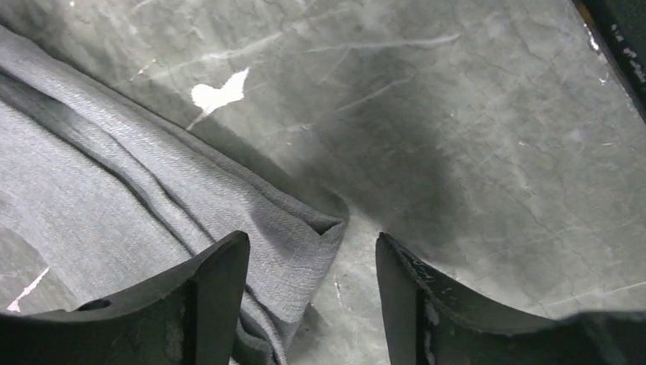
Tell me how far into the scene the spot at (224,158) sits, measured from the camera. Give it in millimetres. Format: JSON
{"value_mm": 167}
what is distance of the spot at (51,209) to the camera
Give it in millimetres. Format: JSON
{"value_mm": 213}
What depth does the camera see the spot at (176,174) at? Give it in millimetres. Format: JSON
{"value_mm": 168}
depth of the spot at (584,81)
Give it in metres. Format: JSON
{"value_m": 0.11}
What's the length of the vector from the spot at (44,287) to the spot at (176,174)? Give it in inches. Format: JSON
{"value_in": 8}
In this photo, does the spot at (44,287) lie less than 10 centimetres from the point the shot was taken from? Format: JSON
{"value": false}
